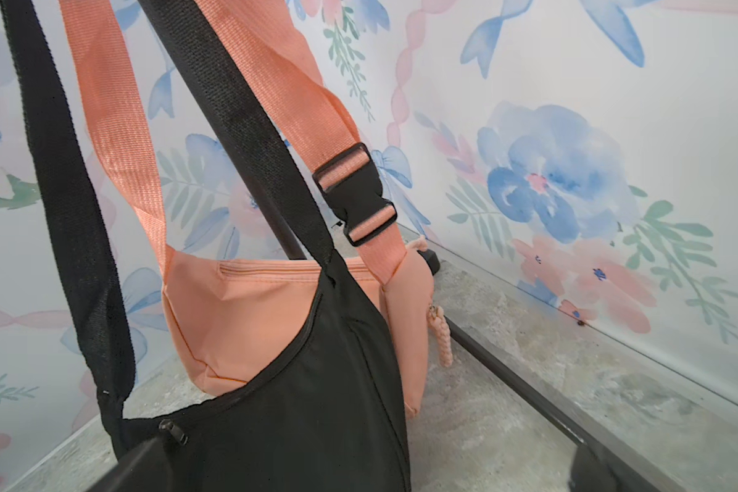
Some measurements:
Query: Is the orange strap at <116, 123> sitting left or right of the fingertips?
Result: Confirmed: left.
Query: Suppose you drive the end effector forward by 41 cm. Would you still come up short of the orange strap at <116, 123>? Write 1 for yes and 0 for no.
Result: 0
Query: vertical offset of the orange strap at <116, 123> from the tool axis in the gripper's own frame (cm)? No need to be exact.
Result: Estimate: 2 cm up.
